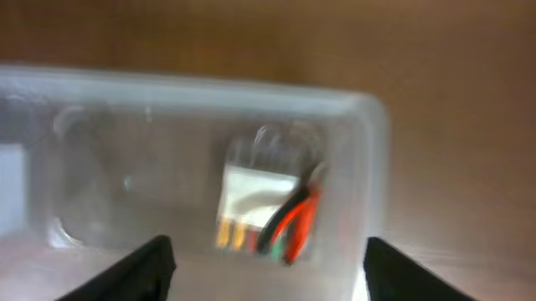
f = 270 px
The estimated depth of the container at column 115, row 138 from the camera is 10.9 inches.
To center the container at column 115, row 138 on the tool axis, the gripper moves 6.1 inches left and 1.3 inches down.
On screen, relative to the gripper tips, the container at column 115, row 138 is higher.
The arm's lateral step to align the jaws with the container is 6.1 inches left.
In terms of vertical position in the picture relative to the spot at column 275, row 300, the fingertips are further up.
